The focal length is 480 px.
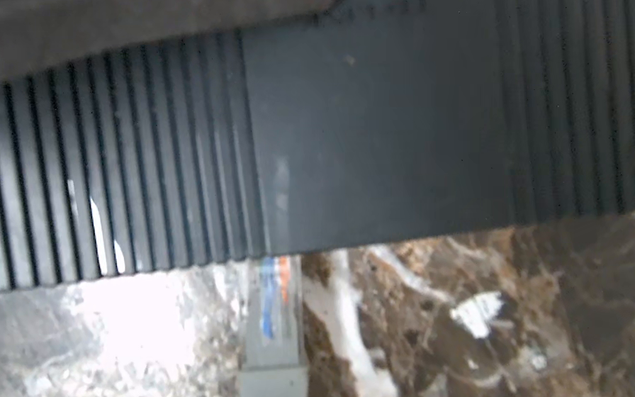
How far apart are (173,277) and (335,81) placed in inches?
2.20

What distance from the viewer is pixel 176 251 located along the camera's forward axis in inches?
2.92

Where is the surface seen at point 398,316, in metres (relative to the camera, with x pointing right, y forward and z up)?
(0.017, 0.104, -0.023)

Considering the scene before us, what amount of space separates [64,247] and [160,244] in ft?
0.05

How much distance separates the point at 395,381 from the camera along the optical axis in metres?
0.10

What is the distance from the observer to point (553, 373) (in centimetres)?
10.6

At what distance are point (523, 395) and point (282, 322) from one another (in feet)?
0.18

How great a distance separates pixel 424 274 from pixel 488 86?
42 mm

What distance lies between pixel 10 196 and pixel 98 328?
4.1 cm

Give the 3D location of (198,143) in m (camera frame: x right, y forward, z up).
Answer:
(-0.019, 0.074, 0.008)

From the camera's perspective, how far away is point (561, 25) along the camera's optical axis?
7.6 cm

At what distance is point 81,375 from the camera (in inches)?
4.10

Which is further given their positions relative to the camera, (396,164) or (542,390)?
(542,390)

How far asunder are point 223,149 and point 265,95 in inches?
0.40

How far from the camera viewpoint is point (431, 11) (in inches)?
2.92

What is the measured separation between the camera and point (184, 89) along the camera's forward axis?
7.2cm

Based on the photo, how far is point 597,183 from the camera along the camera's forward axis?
0.256ft

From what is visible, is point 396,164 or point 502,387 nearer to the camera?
point 396,164

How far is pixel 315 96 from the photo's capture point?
7.4 centimetres

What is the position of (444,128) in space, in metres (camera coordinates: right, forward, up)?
(0.019, 0.076, 0.010)

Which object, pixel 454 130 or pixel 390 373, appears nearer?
pixel 454 130
